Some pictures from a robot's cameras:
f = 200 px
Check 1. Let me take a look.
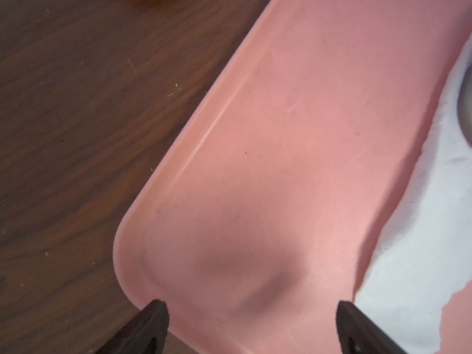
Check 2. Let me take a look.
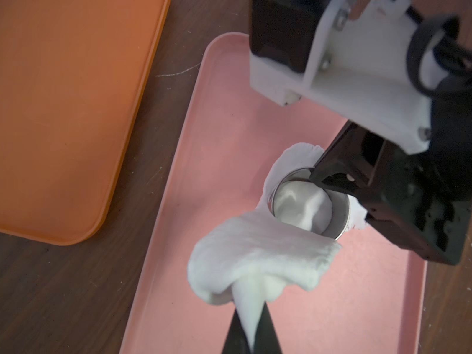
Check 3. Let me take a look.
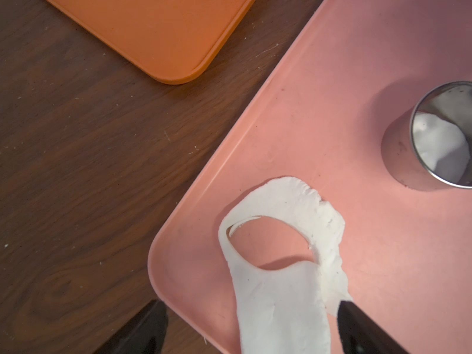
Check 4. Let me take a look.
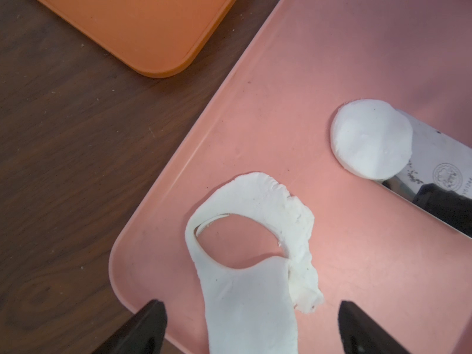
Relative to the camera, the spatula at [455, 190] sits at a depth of 14.6 centimeters.
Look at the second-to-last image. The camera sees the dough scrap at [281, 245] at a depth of 16.1 centimeters.
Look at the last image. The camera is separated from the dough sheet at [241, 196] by 16.0 centimeters.
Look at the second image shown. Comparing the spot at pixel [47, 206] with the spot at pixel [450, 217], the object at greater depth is the spot at pixel [47, 206].
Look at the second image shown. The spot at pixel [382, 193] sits 8.3 centimeters from the camera.
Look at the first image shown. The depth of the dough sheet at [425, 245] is 11.3 centimeters.
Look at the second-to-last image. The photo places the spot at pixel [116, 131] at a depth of 18.6 centimeters.
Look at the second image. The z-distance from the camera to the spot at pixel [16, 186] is 21.7 centimeters.
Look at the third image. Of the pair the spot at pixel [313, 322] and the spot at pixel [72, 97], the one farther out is the spot at pixel [72, 97].
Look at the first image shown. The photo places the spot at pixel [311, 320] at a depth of 12.2 centimeters.
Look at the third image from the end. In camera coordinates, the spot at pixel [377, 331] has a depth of 18.4 centimeters.
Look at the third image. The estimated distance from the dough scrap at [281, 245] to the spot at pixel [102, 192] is 15.9 centimeters.
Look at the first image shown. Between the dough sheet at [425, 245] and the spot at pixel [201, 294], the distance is 14.1 centimeters.
